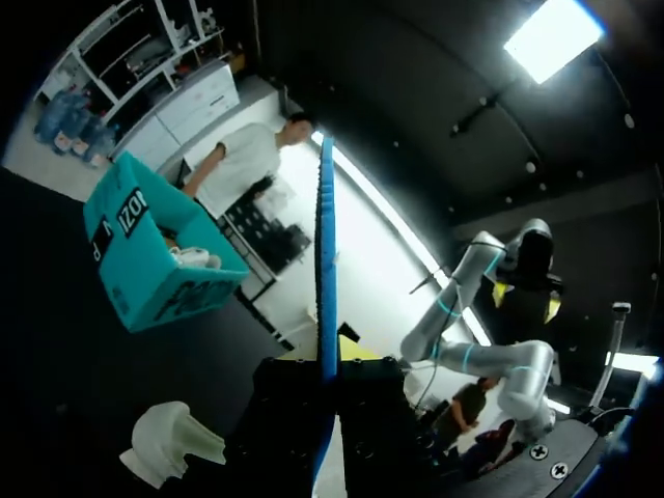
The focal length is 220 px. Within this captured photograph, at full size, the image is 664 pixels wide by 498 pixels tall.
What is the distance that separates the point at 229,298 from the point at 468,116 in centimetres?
250.4

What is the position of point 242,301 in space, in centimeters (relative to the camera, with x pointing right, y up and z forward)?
(-127.4, -67.3, 290.8)

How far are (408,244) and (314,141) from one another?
229.9 cm

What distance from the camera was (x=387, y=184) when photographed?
3157 mm

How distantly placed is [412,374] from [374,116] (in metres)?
4.196

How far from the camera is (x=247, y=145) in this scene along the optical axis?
1.115m

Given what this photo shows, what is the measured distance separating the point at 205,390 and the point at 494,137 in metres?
2.594

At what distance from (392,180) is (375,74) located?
164.6cm

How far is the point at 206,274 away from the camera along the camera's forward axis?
332 millimetres

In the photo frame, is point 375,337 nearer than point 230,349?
No

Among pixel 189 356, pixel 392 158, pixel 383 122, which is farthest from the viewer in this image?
pixel 392 158

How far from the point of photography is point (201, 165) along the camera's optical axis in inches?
38.88

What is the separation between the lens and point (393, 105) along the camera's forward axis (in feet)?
7.418

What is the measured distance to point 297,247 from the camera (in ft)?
9.217

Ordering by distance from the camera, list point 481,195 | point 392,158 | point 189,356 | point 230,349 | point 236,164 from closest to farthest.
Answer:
point 189,356
point 230,349
point 236,164
point 481,195
point 392,158

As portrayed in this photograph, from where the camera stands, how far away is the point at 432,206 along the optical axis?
3.158m

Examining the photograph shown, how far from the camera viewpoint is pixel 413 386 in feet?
10.586

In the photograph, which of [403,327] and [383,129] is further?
[403,327]

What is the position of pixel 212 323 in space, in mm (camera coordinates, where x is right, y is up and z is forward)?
(-313, -180, 495)

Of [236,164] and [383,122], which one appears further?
[383,122]

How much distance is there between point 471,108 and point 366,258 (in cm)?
249.7

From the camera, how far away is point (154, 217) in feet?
1.457

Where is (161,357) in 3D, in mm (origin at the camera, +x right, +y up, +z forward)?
(-277, -168, 247)
